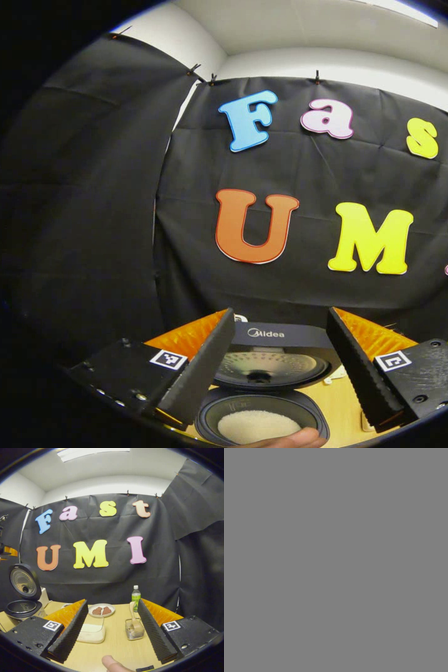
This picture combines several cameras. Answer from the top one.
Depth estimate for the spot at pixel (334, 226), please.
65.8 centimetres
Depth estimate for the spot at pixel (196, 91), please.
83.8 centimetres
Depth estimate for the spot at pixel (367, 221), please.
60.8 centimetres
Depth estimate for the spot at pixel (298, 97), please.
70.0 centimetres
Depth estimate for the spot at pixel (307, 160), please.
69.7 centimetres
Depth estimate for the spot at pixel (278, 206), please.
73.1 centimetres
